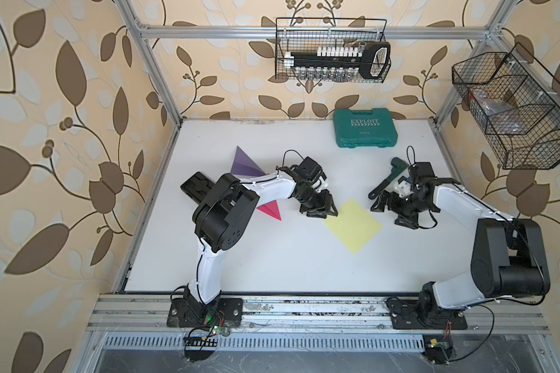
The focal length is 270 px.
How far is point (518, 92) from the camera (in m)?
0.792
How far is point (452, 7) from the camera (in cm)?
88.9
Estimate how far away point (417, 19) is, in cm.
92.2
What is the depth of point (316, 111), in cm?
124.7
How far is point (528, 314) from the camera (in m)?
0.752
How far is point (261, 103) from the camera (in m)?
1.201
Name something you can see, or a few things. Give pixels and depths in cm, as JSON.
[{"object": "black socket holder tool", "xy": [371, 60], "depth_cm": 86.1}, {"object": "black flat tray", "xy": [197, 182], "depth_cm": 100.8}, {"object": "plastic bag in basket", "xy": [503, 118], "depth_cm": 71.4}, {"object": "green tool case", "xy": [375, 128], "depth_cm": 114.3}]
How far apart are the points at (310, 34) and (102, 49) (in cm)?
63.8
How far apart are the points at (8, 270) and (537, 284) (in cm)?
94.6
